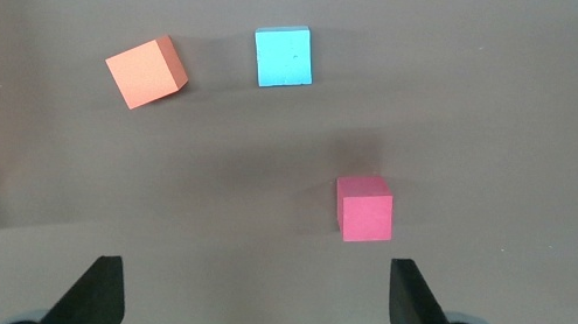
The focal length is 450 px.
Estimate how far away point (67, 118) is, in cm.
56.1
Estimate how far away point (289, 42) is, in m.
0.486
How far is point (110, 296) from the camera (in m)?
0.141
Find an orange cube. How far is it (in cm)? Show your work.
Pixel: (147, 72)
Edges: (118, 85), (178, 60)
Span in pixels = sqrt((178 - 118)**2 + (85 - 60)**2) = 65 px
True span ~ 7.2 cm
Distance from the camera = focal length * true span / span in pixels = 450 * 7.2 / 65 = 49.8 cm
